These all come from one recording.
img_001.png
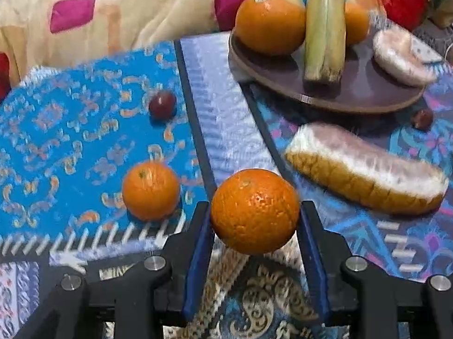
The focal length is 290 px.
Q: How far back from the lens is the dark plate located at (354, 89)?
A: It's about 0.24 meters away.
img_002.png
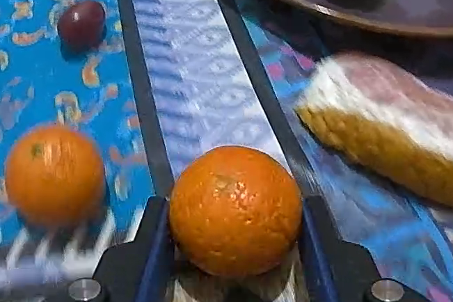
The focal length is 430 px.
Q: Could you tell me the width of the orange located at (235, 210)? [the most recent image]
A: Looks like 0.03 meters.
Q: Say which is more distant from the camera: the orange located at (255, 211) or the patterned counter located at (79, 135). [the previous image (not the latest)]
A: The patterned counter, I'd say.
